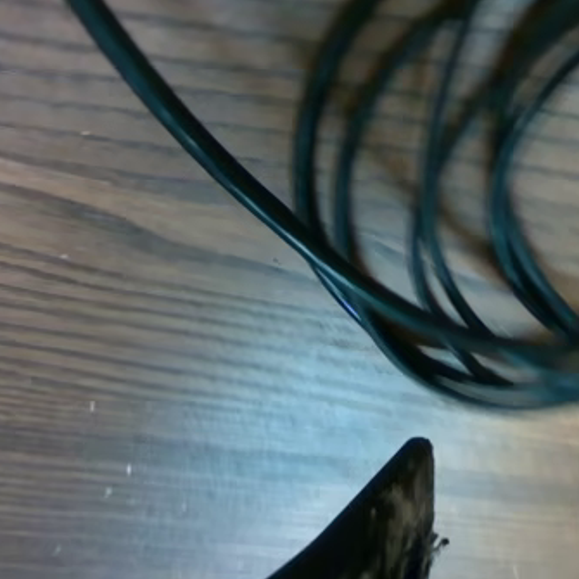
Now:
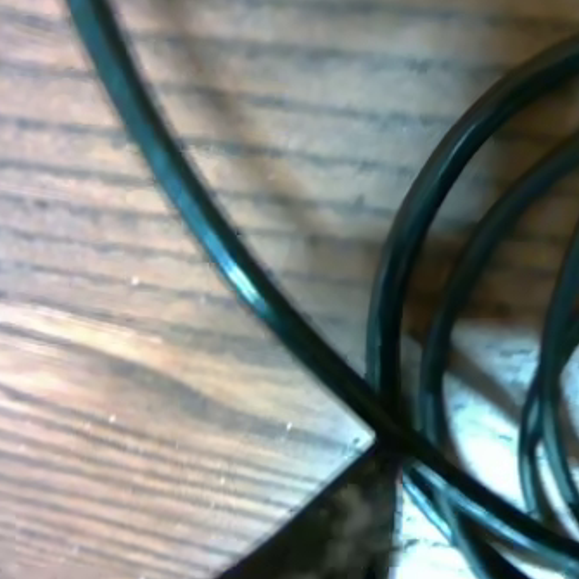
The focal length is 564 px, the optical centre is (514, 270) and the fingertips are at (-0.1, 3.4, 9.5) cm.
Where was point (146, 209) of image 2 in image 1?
[96, 72]
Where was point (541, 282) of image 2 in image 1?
[410, 126]
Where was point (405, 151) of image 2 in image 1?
[306, 28]
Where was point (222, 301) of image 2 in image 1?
[163, 149]
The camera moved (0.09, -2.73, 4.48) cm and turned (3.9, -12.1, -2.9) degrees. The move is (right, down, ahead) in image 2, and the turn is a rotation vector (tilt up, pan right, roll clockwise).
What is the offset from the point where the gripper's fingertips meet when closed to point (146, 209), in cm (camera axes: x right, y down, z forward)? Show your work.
Same point in image 1: (96, 72)
Lens distortion: small
Without the rotation = (96, 72) rotated by (-3.9, 12.1, 2.9) degrees = (272, 119)
Shift in x = 272 − 146 = 126 px
Pixels from centre = 272 − 514 = -242 px
Depth = (focal length × move right − pixels from centre × move ahead) / shift = (564 × 0.09 − (-242) × 4.48) / 126 = (50.76 − (-1084.16)) / 126 = 1134.92 / 126 = 9.0 cm
Right of the camera = (x − centre x) × depth / focal length = (146 − 514) × 9.0 / 564 = -5.9 cm
Down from the camera = (y − centre y) × depth / focal length = (209 − 270) × 9.0 / 564 = -1.0 cm
Offset = (right, down, depth) − fingertips = (-5.9, -1.0, 9.0) − (-0.1, 3.4, 9.5) = (-5.8, -4.4, -0.5) cm
Between the fingers? no
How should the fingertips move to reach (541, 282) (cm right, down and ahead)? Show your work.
Same point in image 1: (410, 126)
Lens distortion: small
Without the rotation = (410, 126) rotated by (-3.9, 12.1, 2.9) degrees = (537, 166)
Shift in y = 166 − 282 = -116 px
Pixels from centre = 166 − 270 = -104 px
Depth = (focal length × move down − pixels from centre × move ahead) / shift = (564 × (-2.73) − (-104) × 4.48) / (-116) = (-1539.72 − (-465.92)) / (-116) = -1073.8 / (-116) = 9.3 cm
Right of the camera = (x − centre x) × depth / focal length = (541 − 514) × 9.3 / 564 = 0.4 cm
Down from the camera = (y − centre y) × depth / focal length = (282 − 270) × 9.3 / 564 = 0.2 cm
Offset = (right, down, depth) − fingertips = (0.4, 0.2, 9.3) − (-0.1, 3.4, 9.5) = (0.5, -3.2, -0.2) cm
Between the fingers? no
